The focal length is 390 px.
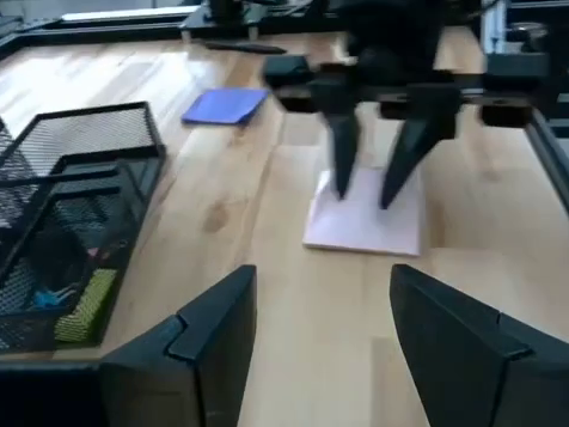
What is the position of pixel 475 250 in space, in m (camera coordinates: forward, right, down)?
(0.249, 0.125, 0.024)

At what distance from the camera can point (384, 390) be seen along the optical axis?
191mm

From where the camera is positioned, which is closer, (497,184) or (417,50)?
(417,50)

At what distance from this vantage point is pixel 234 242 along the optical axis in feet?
0.916

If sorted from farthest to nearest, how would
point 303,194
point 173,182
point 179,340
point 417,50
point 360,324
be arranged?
point 173,182 > point 303,194 > point 417,50 > point 360,324 > point 179,340

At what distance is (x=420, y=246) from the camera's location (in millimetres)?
255

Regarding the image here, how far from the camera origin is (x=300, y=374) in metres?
0.202

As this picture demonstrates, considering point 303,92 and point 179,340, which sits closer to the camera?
point 179,340

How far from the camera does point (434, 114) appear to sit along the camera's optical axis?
0.239m

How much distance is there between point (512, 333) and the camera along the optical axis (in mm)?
66

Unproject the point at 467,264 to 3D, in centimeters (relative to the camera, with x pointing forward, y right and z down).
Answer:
(24.1, 11.6, 3.2)

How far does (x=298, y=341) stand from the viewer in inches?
8.52

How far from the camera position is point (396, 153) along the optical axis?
0.258 metres

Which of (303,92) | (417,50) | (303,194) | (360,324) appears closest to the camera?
(360,324)

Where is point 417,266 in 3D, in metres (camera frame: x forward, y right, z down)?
(0.244, 0.085, 0.034)

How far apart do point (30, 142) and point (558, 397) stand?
400mm

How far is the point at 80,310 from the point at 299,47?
45.6cm

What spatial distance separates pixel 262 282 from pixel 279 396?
0.073m

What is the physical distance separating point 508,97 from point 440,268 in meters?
0.110

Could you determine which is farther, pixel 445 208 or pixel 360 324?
pixel 445 208

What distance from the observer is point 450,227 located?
0.265 meters

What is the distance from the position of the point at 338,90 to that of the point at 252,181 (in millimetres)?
109
